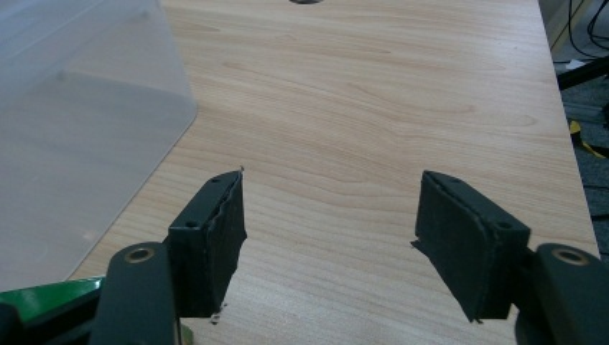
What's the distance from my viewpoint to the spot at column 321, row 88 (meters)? 0.256
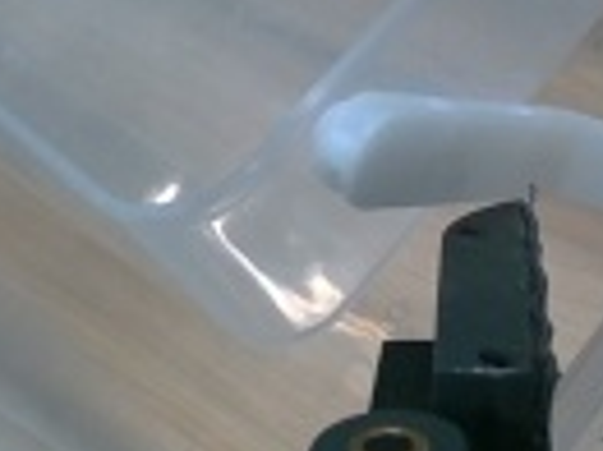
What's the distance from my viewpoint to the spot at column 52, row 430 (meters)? 0.249
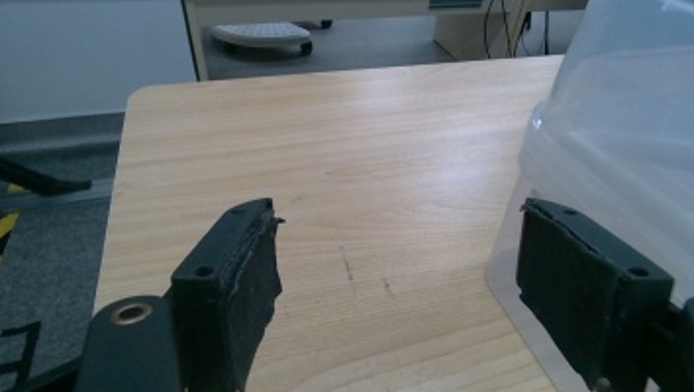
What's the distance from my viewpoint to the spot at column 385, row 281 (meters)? 0.268
